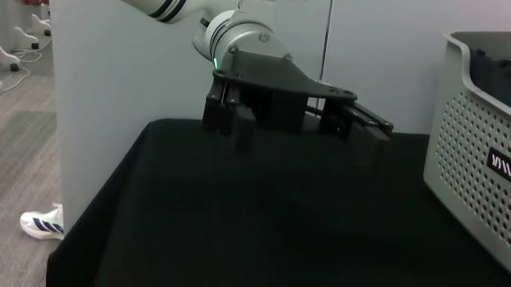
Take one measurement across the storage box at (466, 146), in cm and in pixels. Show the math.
True size ≈ 23.6 cm
Edges: (466, 32), (466, 230)
Size in the image = 230 - 32 = 198 px
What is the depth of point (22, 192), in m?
2.10
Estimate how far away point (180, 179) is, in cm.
65.9
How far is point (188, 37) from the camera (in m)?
0.79
